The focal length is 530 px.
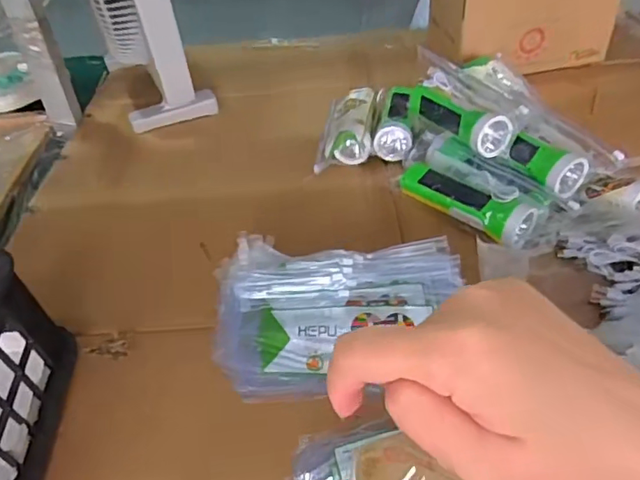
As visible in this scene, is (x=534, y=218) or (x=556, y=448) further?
(x=534, y=218)

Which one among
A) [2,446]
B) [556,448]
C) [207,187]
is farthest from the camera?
[207,187]

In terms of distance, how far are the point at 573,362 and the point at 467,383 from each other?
46 mm

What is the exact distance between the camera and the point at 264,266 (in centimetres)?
58.0

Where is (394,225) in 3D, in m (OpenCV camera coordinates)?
(0.094, -0.018, 0.663)

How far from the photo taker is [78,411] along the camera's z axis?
0.50 meters

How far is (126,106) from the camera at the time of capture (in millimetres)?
925

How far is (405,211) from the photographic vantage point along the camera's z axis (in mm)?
679

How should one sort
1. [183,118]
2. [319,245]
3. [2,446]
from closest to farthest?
[2,446] → [319,245] → [183,118]

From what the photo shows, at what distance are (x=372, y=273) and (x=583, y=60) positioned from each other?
64.0 centimetres

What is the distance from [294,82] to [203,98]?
180mm

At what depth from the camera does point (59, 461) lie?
0.47m

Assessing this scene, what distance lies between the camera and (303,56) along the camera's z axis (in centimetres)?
107.1

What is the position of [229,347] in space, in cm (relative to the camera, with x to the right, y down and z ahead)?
(-9.0, 10.6, 52.2)

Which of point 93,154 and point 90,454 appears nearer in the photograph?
point 90,454

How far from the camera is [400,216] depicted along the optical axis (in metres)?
0.67

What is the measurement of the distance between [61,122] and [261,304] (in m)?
0.55

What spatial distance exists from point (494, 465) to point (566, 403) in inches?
1.25

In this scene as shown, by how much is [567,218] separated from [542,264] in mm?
60

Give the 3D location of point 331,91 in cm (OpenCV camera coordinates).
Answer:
(2.0, -26.0, 92.5)

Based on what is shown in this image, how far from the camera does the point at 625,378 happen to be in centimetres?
18.8

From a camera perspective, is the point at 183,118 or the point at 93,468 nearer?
the point at 93,468

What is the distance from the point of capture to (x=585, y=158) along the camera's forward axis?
24.15 inches
